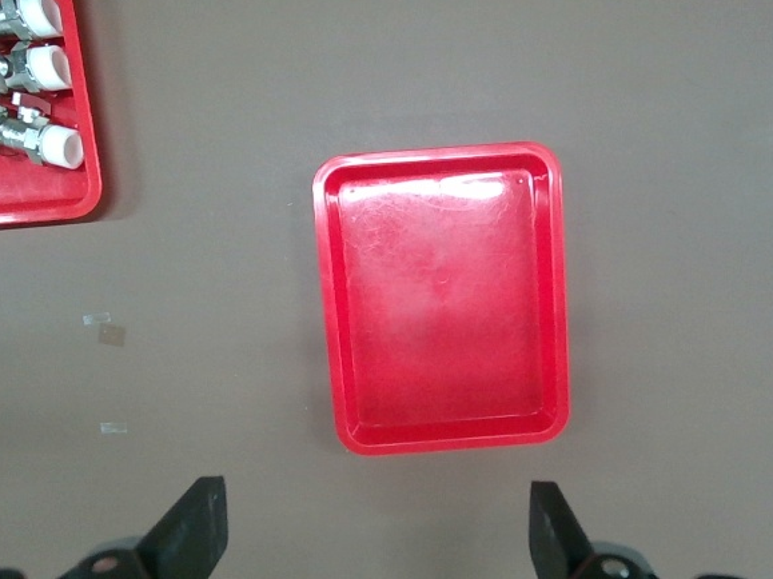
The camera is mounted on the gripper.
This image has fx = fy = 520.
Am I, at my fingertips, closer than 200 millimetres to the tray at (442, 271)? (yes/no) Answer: No.
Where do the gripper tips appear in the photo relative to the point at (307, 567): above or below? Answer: Above.
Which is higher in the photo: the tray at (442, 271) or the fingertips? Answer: The tray at (442, 271).
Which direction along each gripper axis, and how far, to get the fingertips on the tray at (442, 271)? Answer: Right by 43 millimetres; up by 47 millimetres; forward by 429 millimetres.
